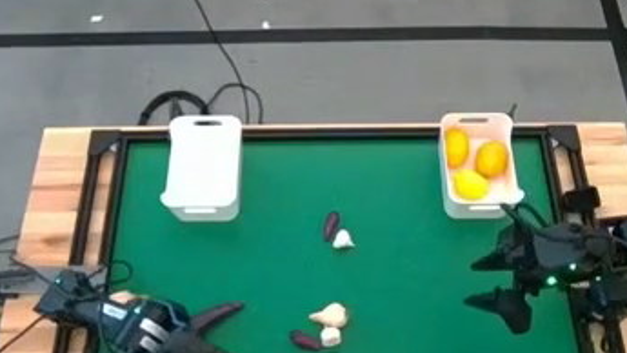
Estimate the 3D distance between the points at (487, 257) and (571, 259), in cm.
20.5
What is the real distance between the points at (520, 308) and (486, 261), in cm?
14.0
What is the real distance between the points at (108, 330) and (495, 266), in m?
0.584
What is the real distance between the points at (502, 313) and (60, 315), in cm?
65.8
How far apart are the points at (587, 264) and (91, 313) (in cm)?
67.6
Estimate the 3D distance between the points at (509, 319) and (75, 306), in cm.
62.9
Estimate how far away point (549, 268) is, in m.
0.807
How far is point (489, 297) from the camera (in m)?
0.846
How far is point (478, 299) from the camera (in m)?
0.862
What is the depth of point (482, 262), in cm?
92.8
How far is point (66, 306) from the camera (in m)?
0.873
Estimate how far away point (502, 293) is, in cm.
81.2
